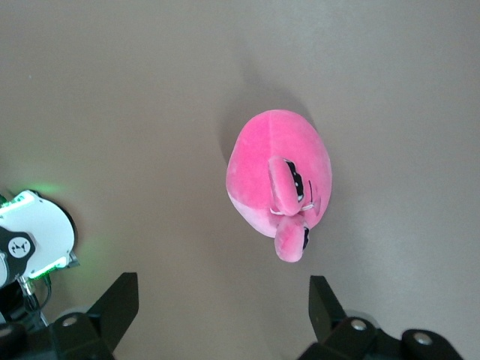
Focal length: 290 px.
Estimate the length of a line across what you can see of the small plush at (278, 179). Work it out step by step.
Real size ~ 16.0 cm
Endpoints: (254, 227), (308, 122)
Size in pixels = sqrt((308 - 254)**2 + (227 - 122)**2) = 118 px
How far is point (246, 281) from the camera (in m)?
0.560
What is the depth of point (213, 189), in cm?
51.8
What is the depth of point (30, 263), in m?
0.535
